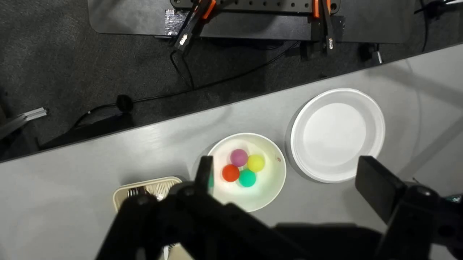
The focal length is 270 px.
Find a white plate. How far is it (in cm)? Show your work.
Position in the image: (338, 135)
Opposite edges: (299, 168), (374, 100)
Size in pixels = √((374 - 299)² + (168 - 100)²) = 101 px
Physical size ≈ 22.4 cm
Depth = focal length · physical size / size in pixels = 270 · 22.4 / 101 = 59.9 cm
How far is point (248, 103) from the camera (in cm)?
59.8
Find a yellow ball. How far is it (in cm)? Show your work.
Position in the image: (255, 163)
Opposite edges: (255, 154), (255, 172)
Size in pixels = 172 - 154 = 18 px
Physical size ≈ 4.0 cm
Depth = focal length · physical size / size in pixels = 270 · 4.0 / 18 = 60.0 cm
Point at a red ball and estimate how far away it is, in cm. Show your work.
Position in the image: (230, 172)
Opposite edges: (221, 173), (239, 173)
Size in pixels = 239 - 221 = 18 px
Physical size ≈ 4.1 cm
Depth = focal length · physical size / size in pixels = 270 · 4.1 / 18 = 61.5 cm
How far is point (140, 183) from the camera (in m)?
0.581
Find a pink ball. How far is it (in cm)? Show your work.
Position in the image: (238, 157)
Opposite edges: (239, 148), (239, 167)
Size in pixels = 167 - 148 = 19 px
Physical size ≈ 4.0 cm
Depth = focal length · physical size / size in pixels = 270 · 4.0 / 19 = 56.8 cm
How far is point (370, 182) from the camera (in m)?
0.142
